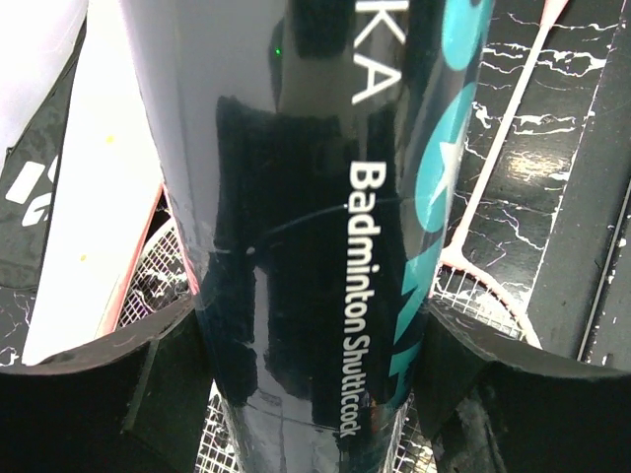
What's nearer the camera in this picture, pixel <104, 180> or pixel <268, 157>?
pixel <268, 157>
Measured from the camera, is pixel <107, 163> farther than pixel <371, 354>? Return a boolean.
true
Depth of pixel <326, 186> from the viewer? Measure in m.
0.071 metres
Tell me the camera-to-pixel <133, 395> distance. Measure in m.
0.078 metres
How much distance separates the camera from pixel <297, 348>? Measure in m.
0.090 metres
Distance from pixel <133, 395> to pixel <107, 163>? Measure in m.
0.448 metres
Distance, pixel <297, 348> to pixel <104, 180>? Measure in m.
0.443 metres
